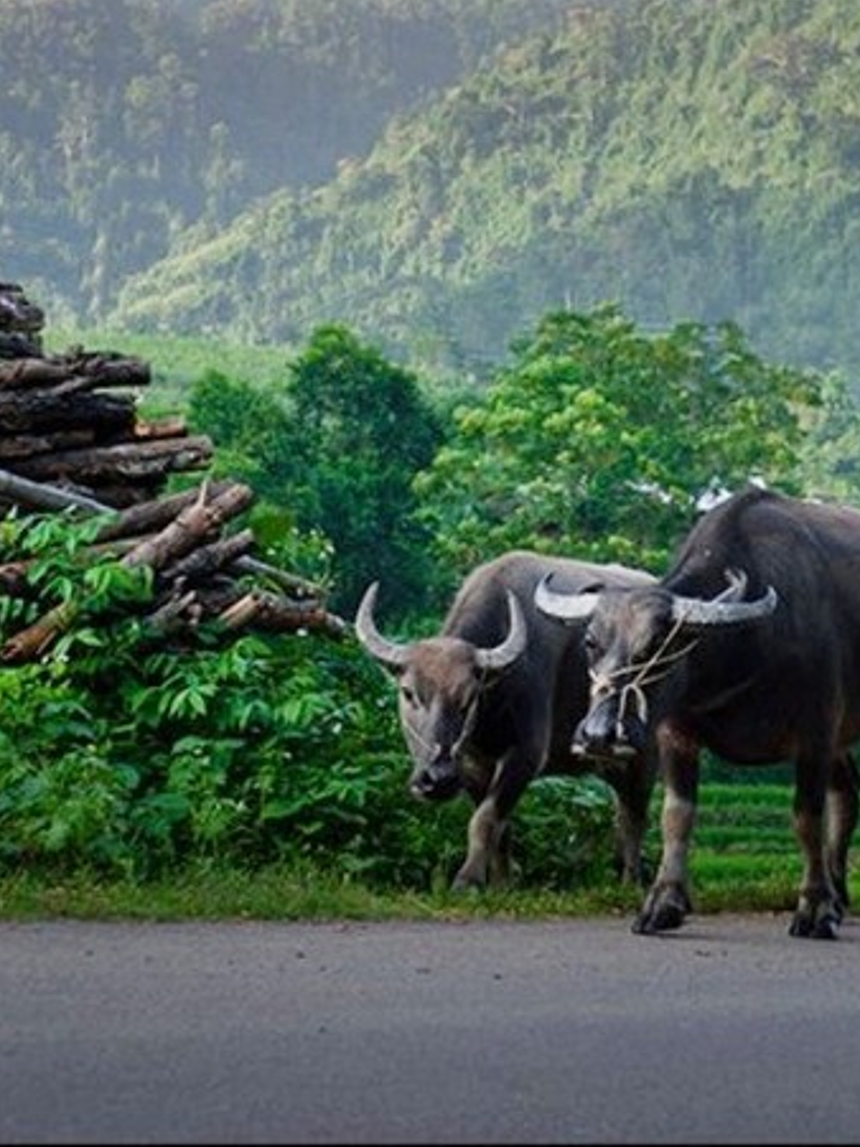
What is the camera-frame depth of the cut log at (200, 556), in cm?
1196.9
